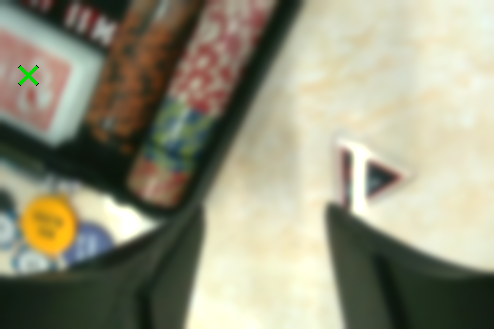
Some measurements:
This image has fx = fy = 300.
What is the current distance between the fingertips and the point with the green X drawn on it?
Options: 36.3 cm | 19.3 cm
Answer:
19.3 cm
